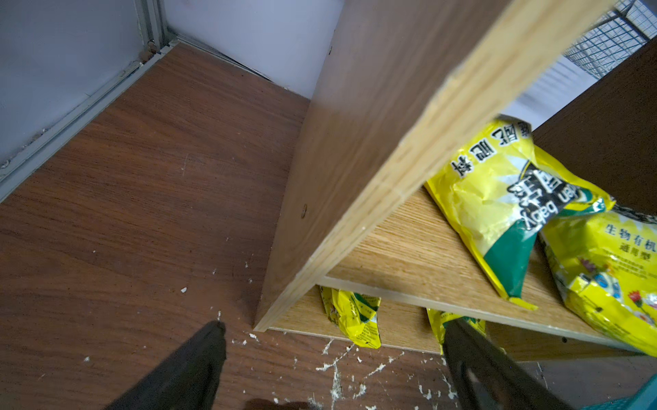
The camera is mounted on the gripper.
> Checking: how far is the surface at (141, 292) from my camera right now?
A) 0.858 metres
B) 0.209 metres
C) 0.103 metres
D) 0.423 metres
B
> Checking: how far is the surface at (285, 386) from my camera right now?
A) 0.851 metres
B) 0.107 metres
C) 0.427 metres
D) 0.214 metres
D
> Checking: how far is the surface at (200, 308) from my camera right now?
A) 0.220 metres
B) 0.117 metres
A
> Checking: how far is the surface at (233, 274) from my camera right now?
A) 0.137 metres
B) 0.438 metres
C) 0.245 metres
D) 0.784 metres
C
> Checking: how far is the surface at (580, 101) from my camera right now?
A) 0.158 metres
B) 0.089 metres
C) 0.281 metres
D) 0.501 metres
C
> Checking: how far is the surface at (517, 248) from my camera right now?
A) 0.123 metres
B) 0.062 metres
A
